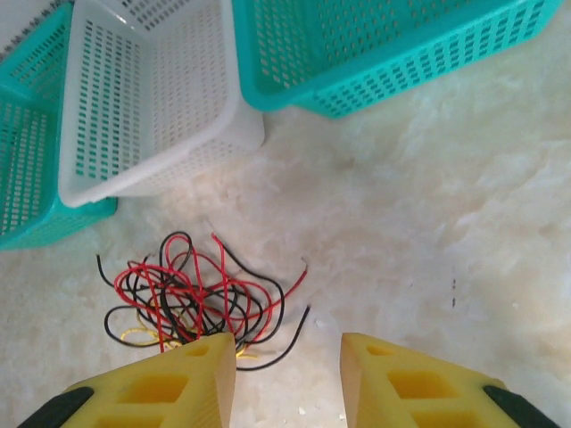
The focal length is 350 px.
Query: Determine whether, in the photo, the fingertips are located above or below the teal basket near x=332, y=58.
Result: The fingertips appear below the teal basket near x=332, y=58 in the photo.
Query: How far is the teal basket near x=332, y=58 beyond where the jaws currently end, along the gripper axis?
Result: That'd be 0.34 metres.
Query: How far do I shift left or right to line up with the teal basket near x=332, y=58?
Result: About 0.05 metres to the right.
